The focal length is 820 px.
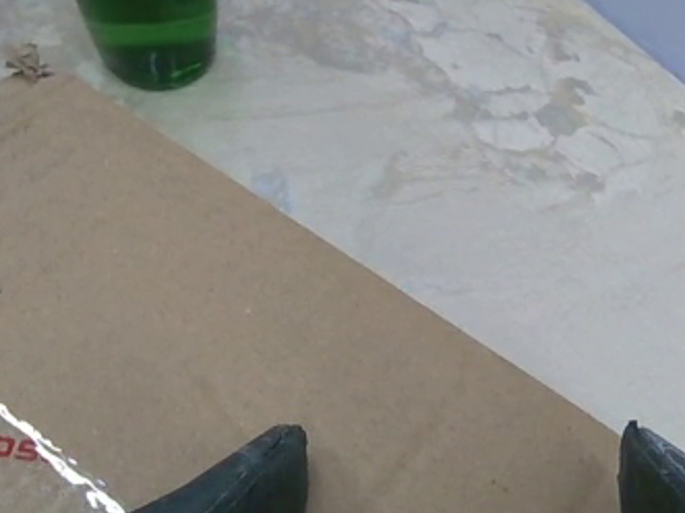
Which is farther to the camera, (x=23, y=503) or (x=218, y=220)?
(x=218, y=220)

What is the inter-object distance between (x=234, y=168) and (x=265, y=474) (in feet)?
1.058

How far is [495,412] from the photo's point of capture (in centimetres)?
15.7

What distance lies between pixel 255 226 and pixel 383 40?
0.334m

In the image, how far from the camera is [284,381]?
15.6 centimetres

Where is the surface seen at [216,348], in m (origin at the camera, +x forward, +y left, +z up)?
(0.159, 0.024, -0.018)

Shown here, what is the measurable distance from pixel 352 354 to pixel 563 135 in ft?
1.073

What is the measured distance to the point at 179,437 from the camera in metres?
0.148

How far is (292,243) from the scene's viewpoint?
17.6 cm

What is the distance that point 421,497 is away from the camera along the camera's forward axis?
0.470 ft

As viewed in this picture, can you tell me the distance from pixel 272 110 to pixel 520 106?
13.7 centimetres

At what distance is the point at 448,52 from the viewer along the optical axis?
0.483m

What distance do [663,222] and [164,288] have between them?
1.078ft

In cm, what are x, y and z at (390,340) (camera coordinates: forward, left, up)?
(16.4, -1.0, -1.7)

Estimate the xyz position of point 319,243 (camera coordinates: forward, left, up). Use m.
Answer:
(0.177, 0.004, 0.003)

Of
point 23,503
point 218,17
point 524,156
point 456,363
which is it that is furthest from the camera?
point 218,17

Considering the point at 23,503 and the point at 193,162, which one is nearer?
the point at 23,503

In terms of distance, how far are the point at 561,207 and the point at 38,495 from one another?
335mm

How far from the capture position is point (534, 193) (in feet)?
1.406

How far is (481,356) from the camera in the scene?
165mm

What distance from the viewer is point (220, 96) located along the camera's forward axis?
45.8 cm

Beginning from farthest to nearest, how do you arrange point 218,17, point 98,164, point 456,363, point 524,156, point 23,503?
point 218,17 > point 524,156 > point 98,164 > point 456,363 > point 23,503

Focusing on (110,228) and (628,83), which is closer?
(110,228)
